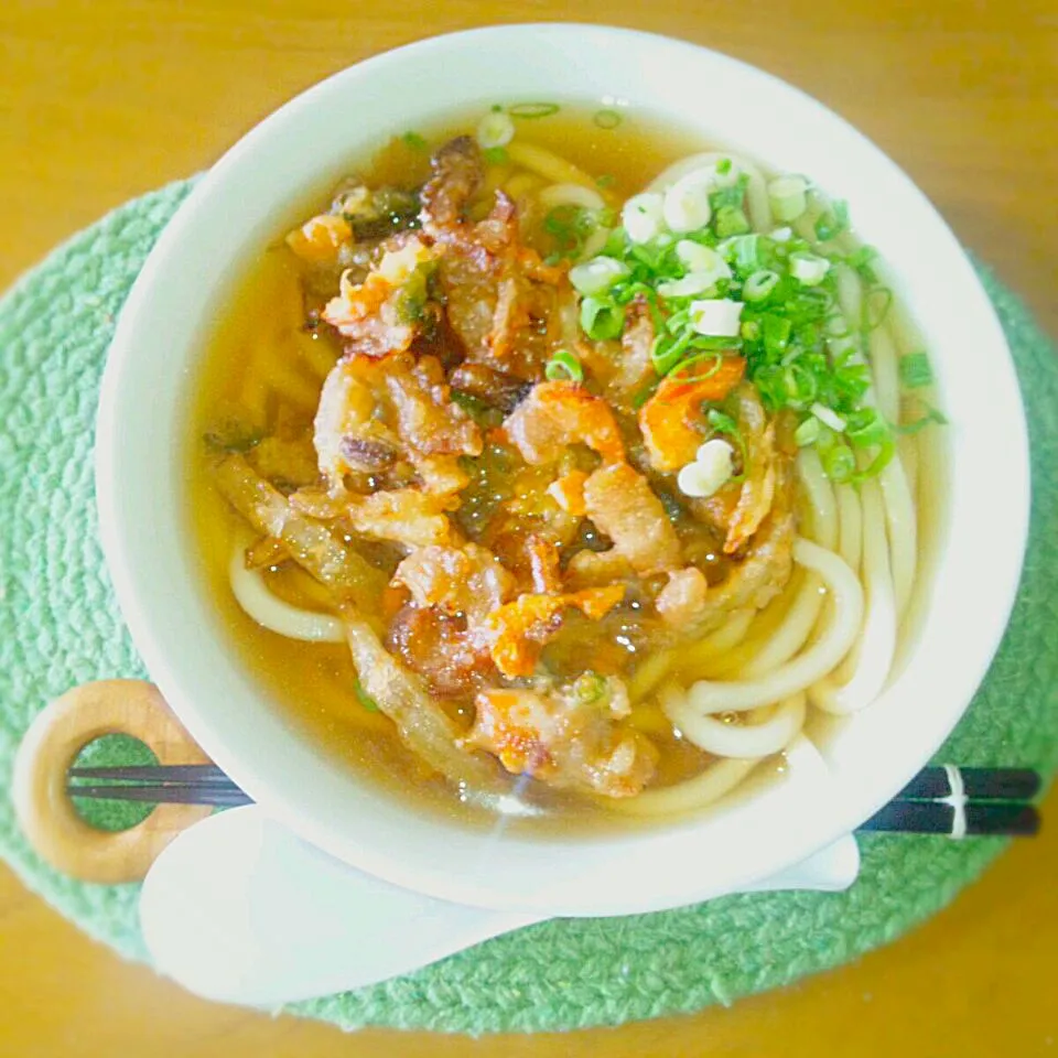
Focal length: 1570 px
Quick one: is the wooden chopstick rest under 1.9 centimetres wide? Reply YES or NO. Answer: NO
Is the white ceramic bowl's width under 30 centimetres? Reply YES or NO. Answer: YES
What is the maximum extent of the white ceramic spoon, in cm? Write numbers in words. Answer: fifteen centimetres
